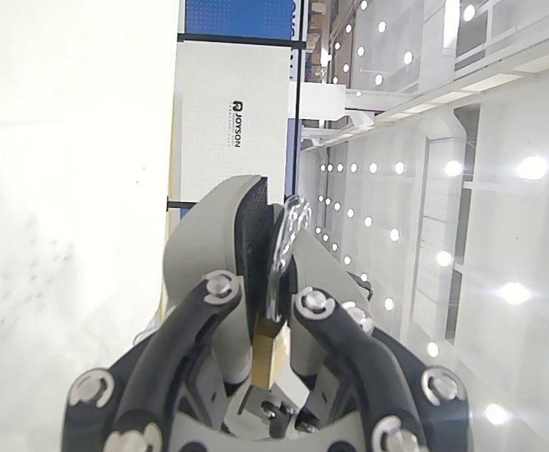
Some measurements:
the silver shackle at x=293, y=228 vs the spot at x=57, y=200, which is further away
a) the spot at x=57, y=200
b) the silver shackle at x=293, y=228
a)
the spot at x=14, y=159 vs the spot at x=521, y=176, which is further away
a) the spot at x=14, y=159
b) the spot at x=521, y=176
b)
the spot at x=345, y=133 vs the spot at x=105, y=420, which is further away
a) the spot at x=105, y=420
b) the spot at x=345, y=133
b)
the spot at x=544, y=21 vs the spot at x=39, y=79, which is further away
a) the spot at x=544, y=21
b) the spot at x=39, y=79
a)
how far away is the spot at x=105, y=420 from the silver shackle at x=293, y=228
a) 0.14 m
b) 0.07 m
b)
